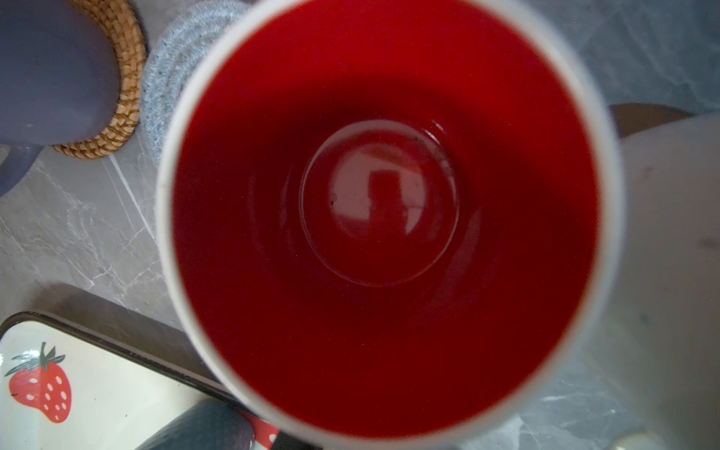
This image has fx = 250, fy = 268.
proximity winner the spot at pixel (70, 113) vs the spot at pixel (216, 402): The spot at pixel (70, 113)
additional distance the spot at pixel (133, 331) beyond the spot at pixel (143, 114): 3.0 cm
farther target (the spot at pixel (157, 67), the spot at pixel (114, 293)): The spot at pixel (114, 293)
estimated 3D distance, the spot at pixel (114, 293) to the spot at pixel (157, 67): 15.1 cm
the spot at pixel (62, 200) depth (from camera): 18.2 cm
